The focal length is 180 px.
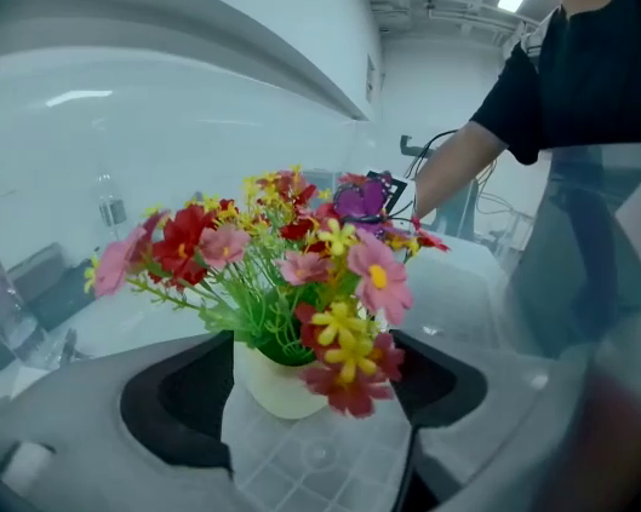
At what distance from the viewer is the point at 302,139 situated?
1066 millimetres

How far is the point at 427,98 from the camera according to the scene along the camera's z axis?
1.938 m

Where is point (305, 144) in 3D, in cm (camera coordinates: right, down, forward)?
(-9.8, -75.8, 111.4)

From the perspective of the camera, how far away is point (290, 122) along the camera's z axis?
2.990 ft

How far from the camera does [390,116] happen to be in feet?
7.394

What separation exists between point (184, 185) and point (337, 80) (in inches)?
48.85

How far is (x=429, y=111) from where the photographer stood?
2024mm

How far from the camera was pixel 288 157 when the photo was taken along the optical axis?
1.012m

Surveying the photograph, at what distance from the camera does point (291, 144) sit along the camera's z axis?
0.992 m

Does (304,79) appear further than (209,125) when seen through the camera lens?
Yes

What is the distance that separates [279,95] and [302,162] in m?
0.454

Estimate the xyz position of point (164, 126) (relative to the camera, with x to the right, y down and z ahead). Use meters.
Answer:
(-0.492, -0.399, 0.384)

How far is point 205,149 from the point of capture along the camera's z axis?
0.548 meters

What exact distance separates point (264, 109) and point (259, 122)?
80 millimetres

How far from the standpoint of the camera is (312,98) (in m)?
1.016

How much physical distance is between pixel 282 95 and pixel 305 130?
305 mm

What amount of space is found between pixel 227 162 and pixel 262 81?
45.7 centimetres

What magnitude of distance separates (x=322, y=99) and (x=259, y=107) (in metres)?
0.736

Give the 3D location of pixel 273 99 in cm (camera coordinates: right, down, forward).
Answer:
(-24.3, -80.3, 73.9)
